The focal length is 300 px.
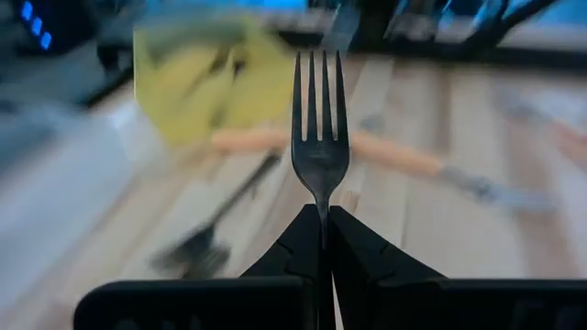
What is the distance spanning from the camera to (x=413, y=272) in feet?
0.198

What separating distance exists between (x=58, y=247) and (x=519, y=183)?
43.8cm

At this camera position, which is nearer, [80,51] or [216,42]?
[216,42]

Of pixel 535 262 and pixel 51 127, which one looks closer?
pixel 535 262

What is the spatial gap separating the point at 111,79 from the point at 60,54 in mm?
2882

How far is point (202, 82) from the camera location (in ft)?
1.524

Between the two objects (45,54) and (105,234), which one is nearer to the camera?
(105,234)

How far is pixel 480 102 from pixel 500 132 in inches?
2.53

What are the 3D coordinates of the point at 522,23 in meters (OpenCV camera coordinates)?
(0.306, -0.196, 0.399)

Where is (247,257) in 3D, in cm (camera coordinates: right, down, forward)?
(-4.2, 7.6, 25.2)

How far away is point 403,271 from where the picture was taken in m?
0.061

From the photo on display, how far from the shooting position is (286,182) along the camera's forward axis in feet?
1.017

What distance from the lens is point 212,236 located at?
26.8 centimetres

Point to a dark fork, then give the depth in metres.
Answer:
[320,159], 0.108 metres

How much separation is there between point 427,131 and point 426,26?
0.274m

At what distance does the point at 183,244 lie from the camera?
0.264m

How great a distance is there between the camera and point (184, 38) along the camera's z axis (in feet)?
1.696

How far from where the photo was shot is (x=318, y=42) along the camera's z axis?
52.1cm
